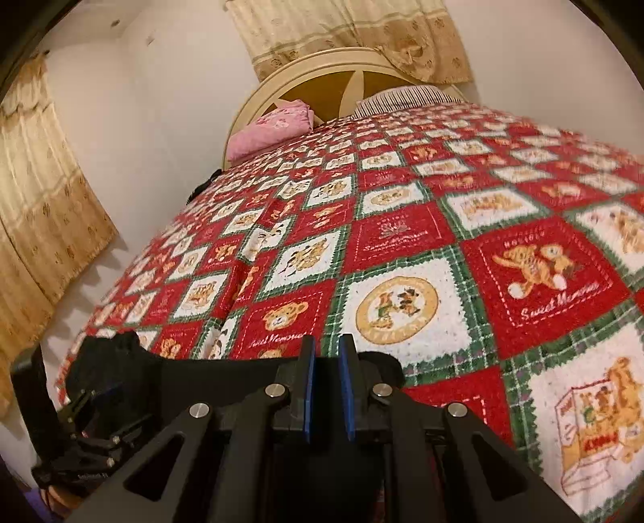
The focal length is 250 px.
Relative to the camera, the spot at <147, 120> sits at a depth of 147 centimetres.
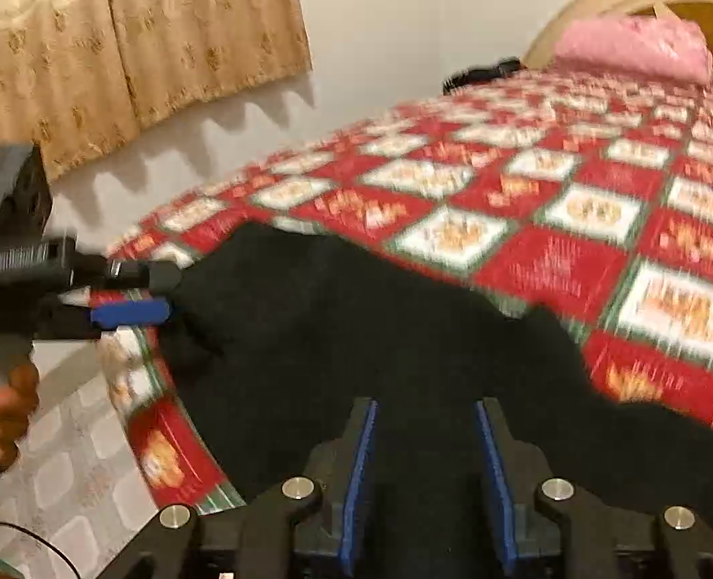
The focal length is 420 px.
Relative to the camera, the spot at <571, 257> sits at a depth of 27 centimetres.
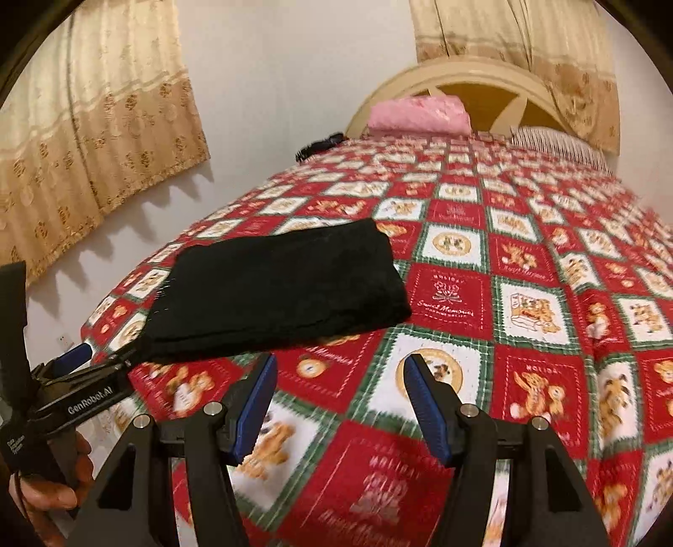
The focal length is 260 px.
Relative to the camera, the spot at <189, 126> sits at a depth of 102 centimetres.
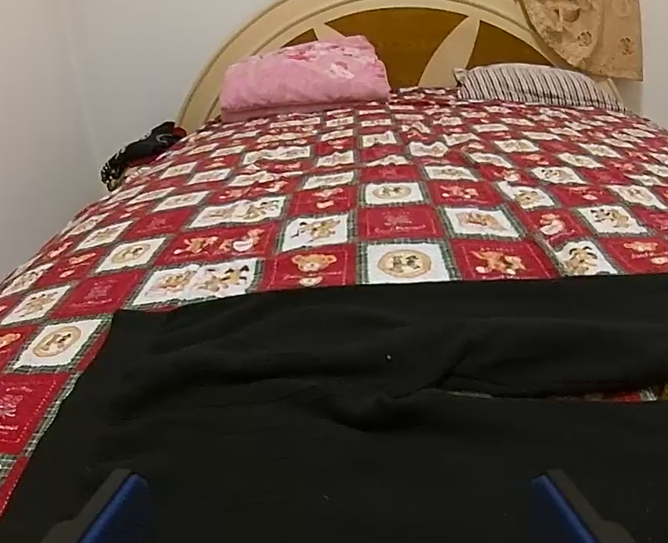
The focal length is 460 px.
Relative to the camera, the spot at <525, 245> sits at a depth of 45 centimetres.
